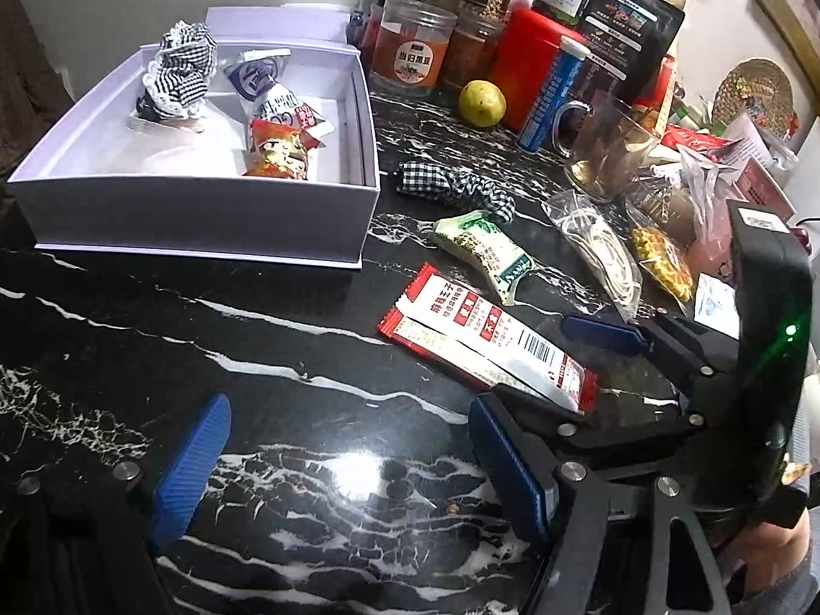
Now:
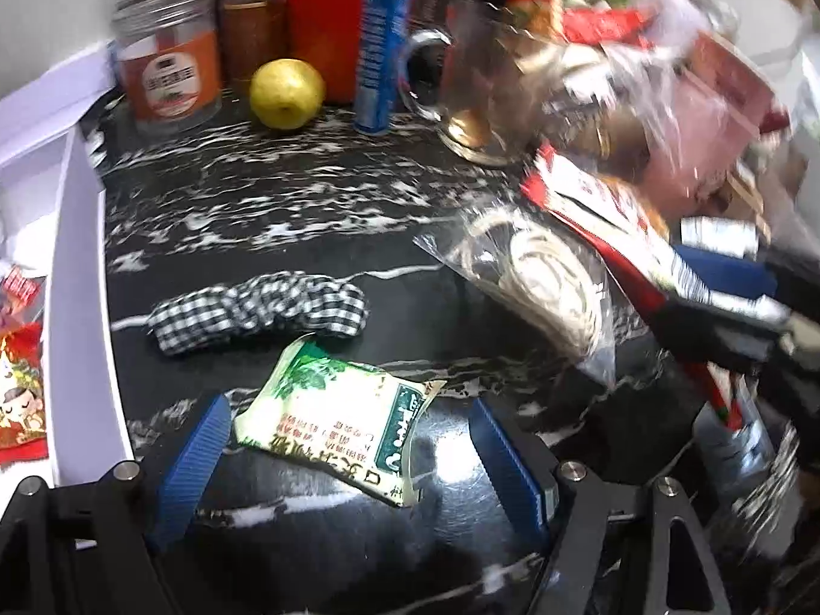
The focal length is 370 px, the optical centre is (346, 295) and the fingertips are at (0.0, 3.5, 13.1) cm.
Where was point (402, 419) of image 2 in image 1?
[519, 266]
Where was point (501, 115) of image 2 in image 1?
[606, 169]
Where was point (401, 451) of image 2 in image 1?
[514, 277]
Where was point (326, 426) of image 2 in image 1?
[484, 245]
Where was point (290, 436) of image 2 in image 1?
[466, 238]
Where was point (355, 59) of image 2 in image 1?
[532, 101]
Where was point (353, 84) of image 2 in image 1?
[526, 115]
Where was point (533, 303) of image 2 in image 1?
[595, 260]
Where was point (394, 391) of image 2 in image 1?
[520, 254]
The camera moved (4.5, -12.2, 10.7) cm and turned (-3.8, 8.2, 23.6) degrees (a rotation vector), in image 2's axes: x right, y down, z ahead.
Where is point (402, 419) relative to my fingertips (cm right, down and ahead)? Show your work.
Same point in image 1: (519, 266)
Lens distortion: too large to triangulate
Estimated depth ≈ 13.0 cm
Right of the camera ≈ 2.1 cm
Down from the camera ≈ 4.6 cm
From the fingertips = (right, down, depth) - fingertips = (2.1, 4.6, 13.0) - (0.0, 3.5, 13.1) = (2.1, 1.1, -0.1) cm
Would the fingertips close on that exact spot? maybe
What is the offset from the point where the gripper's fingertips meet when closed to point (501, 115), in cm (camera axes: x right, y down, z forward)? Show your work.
Same point in image 1: (606, 169)
Lens distortion: too large to triangulate
Estimated depth ≈ 21.2 cm
Right of the camera ≈ 10.5 cm
Down from the camera ≈ -12.2 cm
From the fingertips = (right, down, depth) - fingertips = (10.5, -12.2, 21.2) - (0.0, 3.5, 13.1) = (10.5, -15.7, 8.1) cm
Would the fingertips close on that exact spot? no
